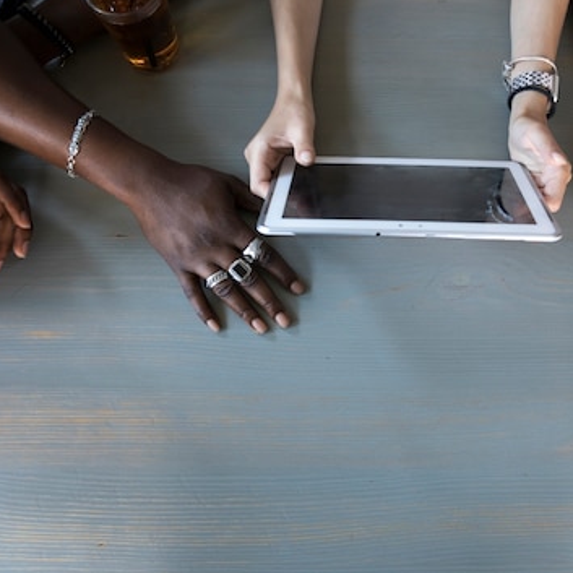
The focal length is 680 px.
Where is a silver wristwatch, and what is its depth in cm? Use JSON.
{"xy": [533, 80], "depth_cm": 66.2}
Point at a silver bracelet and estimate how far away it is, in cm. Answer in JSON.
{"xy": [77, 140], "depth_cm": 61.4}
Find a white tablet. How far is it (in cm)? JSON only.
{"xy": [408, 198], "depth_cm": 57.5}
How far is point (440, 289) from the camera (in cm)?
61.4
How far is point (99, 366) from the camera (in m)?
0.58
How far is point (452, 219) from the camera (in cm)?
55.6
